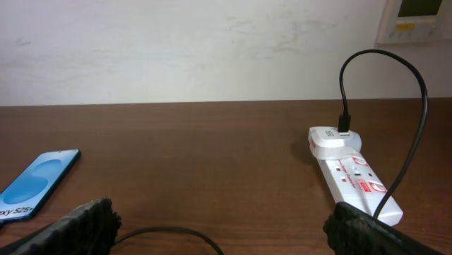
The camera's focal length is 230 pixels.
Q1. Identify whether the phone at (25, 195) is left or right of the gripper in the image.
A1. The phone at (25, 195)? left.

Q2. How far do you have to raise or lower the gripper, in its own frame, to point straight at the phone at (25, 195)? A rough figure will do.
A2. You'd move 16 cm down.

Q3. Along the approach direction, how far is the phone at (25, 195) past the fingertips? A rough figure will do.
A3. Around 19 cm forward.

